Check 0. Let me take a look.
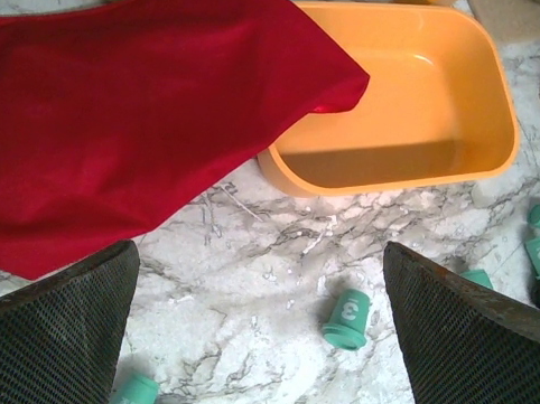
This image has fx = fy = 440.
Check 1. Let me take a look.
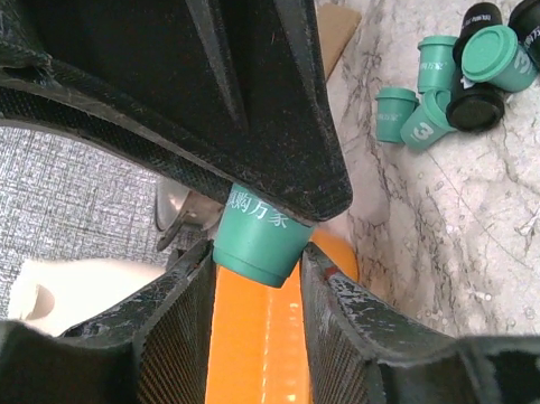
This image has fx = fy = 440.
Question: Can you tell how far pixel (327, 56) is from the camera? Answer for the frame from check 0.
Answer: The depth is 13.8 inches.

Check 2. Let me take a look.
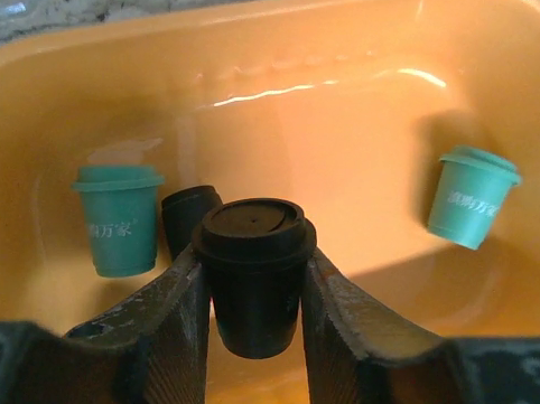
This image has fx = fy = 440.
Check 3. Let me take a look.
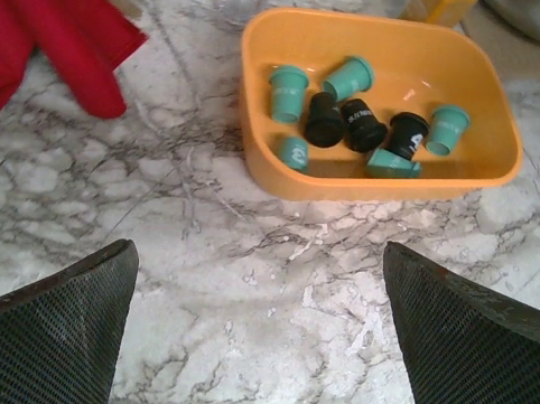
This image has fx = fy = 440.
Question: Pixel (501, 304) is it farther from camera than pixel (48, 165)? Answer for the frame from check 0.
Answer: No

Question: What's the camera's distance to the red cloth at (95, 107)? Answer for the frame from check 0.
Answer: The camera is 12.7 inches from the red cloth at (95, 107).

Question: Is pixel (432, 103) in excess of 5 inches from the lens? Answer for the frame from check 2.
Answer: Yes

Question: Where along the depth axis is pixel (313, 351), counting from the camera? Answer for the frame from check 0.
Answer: Somewhere near 14.5 inches.

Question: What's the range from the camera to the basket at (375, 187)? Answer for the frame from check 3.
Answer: It's about 12.8 inches away.

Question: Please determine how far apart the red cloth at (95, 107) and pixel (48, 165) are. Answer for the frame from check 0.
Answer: roughly 2.1 inches

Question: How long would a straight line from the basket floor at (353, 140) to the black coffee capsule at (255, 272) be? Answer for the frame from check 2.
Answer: Somewhere around 4.7 inches.

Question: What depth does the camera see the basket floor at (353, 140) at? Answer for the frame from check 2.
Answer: I'd estimate 8.4 inches.

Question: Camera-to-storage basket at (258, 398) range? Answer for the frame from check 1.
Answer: Estimated at 17.4 inches.

